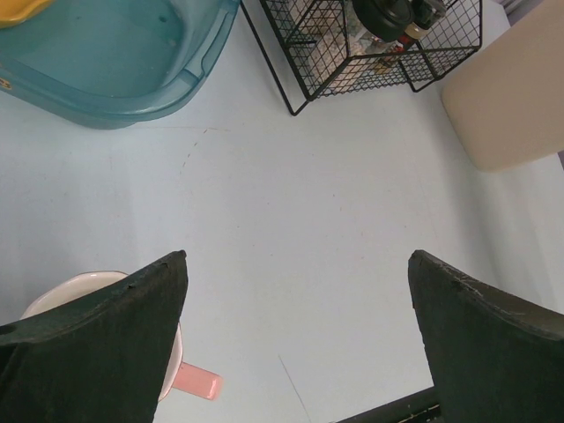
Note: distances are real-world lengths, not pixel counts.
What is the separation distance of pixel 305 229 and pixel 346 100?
202 mm

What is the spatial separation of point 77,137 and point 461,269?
48.4 centimetres

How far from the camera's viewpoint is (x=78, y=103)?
275mm

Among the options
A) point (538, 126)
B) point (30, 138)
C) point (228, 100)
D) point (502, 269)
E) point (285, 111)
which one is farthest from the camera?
point (502, 269)

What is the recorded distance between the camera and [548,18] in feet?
1.487

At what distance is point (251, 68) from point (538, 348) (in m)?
0.441

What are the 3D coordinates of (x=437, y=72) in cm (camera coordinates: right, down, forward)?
(23.7, -21.1, 56.2)

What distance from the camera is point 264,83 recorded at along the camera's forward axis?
455mm

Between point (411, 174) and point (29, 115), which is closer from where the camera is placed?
point (29, 115)

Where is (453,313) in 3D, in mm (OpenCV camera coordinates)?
(47, 28, 102)

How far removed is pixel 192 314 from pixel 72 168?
162 mm

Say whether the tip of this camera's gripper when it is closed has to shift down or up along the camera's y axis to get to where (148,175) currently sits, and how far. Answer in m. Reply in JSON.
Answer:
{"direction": "up", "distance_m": 0.052}

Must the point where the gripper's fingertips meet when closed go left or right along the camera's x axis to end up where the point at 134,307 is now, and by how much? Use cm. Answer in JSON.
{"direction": "left", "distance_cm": 4.5}

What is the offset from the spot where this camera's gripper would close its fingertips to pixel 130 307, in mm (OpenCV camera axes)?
(-45, 6, -48)

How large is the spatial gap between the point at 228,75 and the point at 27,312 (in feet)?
1.054

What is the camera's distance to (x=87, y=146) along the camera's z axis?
0.343 m

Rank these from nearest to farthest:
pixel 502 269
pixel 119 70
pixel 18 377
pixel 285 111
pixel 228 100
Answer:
pixel 18 377, pixel 119 70, pixel 228 100, pixel 285 111, pixel 502 269

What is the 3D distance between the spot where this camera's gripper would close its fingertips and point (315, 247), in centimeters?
27.1

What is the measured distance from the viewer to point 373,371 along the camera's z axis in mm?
403

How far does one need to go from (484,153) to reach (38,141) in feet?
1.875

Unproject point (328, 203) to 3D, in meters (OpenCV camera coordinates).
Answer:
(0.055, -0.010, 0.443)

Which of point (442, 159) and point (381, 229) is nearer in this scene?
point (381, 229)

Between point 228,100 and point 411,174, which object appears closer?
point 228,100

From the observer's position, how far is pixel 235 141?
0.413m

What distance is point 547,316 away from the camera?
0.259 feet

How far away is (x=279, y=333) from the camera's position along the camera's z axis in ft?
1.212

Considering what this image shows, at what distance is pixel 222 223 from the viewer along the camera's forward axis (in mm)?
377
